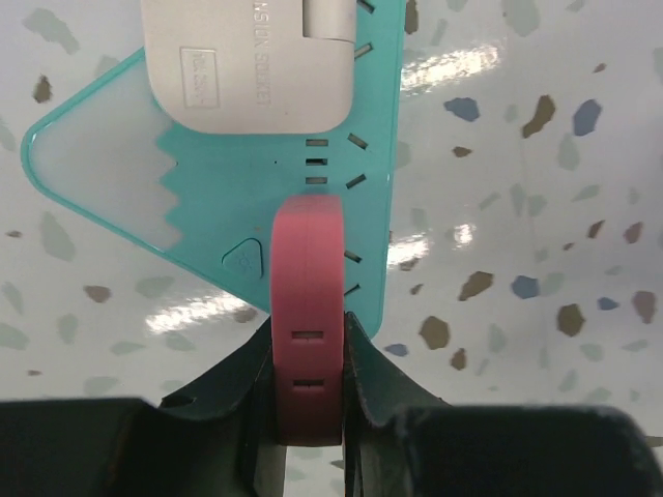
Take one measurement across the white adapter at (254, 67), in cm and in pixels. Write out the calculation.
Actual span ≈ 5.4 cm
Opposite edges: (147, 67), (353, 67)
Span in the image = 353 - 147 = 206 px
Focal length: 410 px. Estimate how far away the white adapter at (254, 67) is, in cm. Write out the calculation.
Depth = focal length × actual span / span in the image = 410 × 5.4 / 206 = 10.7 cm
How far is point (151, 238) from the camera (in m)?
0.136
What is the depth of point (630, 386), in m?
0.220
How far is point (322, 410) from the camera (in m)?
0.102
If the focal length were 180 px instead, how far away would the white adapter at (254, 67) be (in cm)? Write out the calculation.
Depth = focal length × actual span / span in the image = 180 × 5.4 / 206 = 4.7 cm
